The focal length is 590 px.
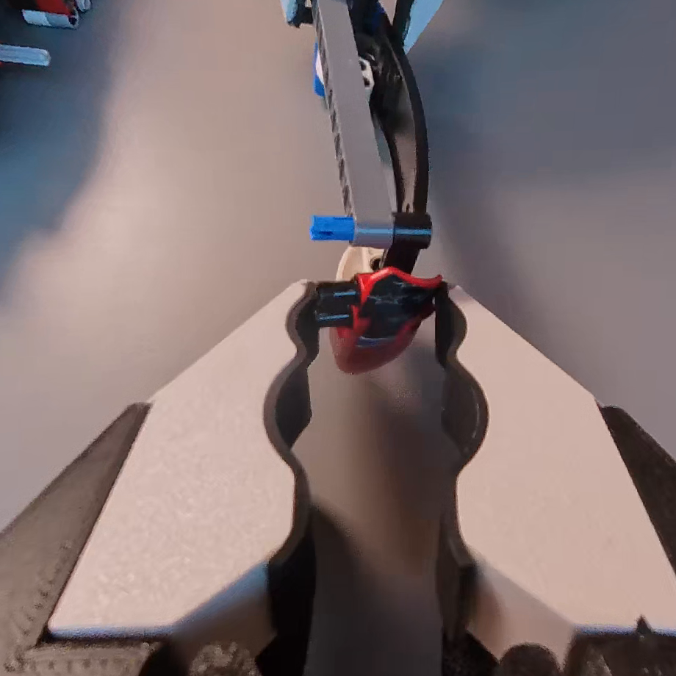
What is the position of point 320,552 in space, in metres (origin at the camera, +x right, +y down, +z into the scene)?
(-0.004, 0.053, 0.147)

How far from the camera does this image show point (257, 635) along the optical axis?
7.2 cm

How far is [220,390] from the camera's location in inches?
3.90

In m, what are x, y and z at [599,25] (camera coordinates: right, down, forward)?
(0.098, -0.116, 0.215)

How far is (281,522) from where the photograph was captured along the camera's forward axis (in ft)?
0.25

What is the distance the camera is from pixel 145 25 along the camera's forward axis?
0.723 feet

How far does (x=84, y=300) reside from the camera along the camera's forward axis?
177mm

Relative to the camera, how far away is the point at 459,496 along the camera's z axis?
0.08 m

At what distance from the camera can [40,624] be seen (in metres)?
0.07

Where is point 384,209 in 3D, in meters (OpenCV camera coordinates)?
(0.010, -0.025, 0.117)

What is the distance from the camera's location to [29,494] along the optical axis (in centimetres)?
15.5

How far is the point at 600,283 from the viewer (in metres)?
0.17
